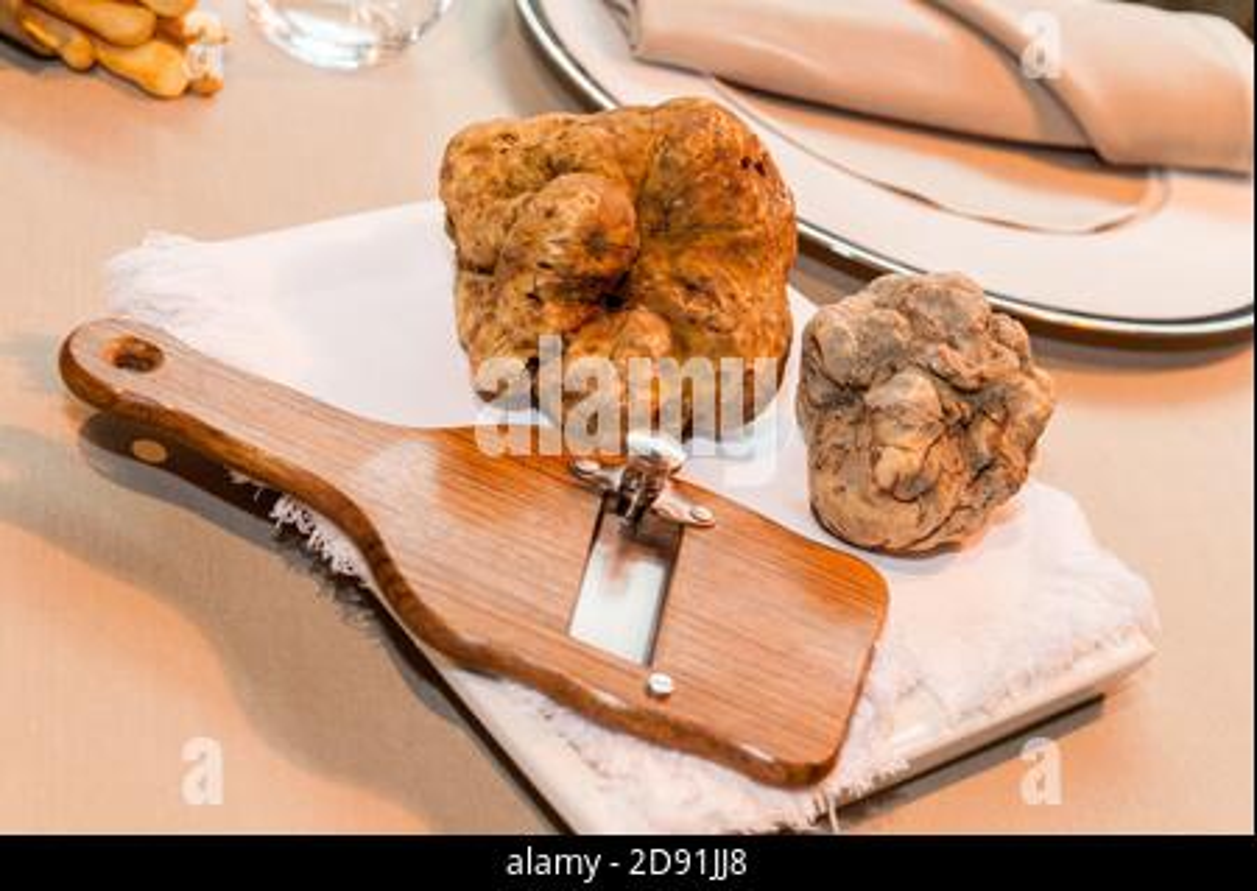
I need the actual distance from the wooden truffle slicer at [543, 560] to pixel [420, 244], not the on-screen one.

13.1 cm.

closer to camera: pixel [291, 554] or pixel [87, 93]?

Pixel [291, 554].

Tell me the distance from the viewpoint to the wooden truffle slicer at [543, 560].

54.6 cm.

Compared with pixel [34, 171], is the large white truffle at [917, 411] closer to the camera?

Yes.

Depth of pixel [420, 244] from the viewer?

64.2 cm.

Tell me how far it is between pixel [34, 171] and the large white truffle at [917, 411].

26.6 cm.

